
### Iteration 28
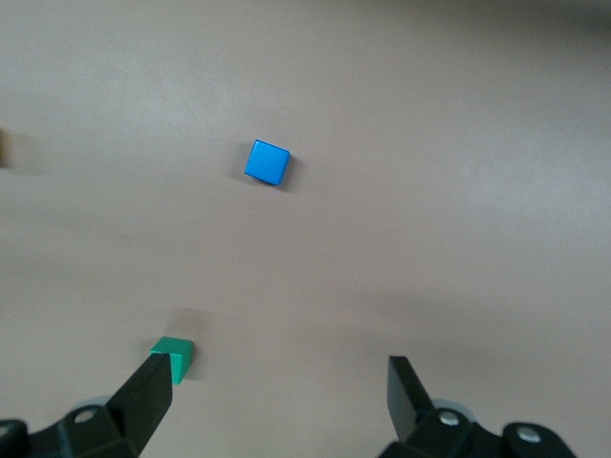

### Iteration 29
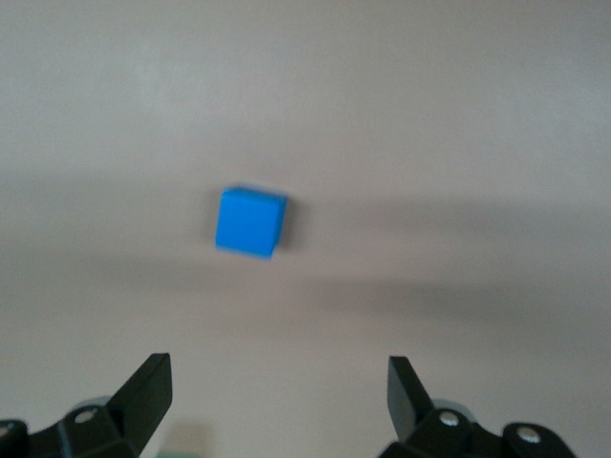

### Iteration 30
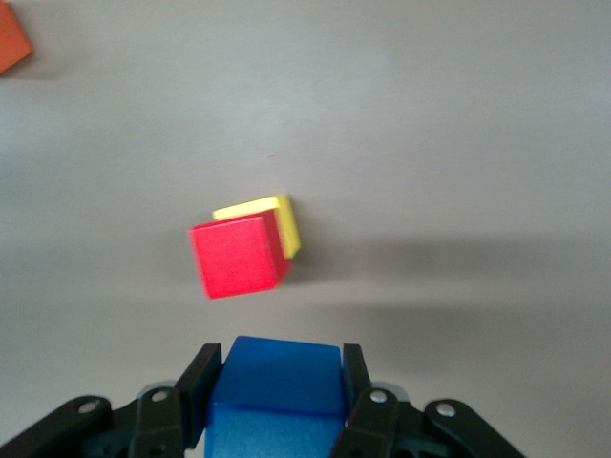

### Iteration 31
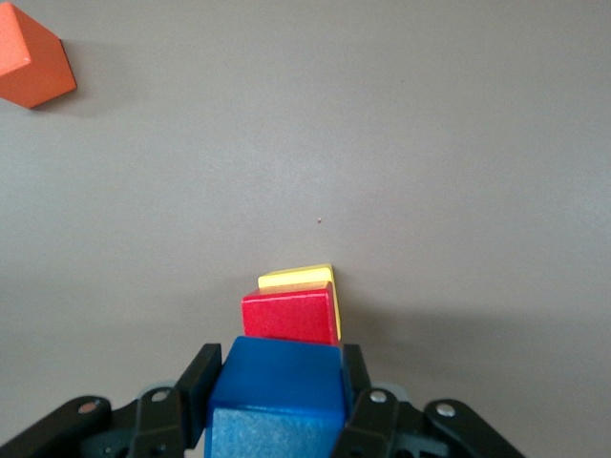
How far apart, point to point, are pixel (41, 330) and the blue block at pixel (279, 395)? approx. 298mm
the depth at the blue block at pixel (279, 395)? approx. 127mm
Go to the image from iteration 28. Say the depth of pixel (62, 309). approx. 583mm
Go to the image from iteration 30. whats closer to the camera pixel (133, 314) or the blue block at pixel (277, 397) the blue block at pixel (277, 397)
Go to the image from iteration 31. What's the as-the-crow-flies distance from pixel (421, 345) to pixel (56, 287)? approx. 314mm
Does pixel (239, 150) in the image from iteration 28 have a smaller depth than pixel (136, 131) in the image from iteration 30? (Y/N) N
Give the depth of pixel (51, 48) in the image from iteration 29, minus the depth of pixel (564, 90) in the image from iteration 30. 43mm
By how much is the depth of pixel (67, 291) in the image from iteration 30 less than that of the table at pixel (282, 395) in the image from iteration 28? 232mm
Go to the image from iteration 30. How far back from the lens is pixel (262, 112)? approx. 322mm
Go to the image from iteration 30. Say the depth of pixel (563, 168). approx. 297mm
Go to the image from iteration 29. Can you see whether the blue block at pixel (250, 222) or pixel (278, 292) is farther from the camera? pixel (278, 292)
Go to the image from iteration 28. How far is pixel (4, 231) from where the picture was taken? approx. 565mm
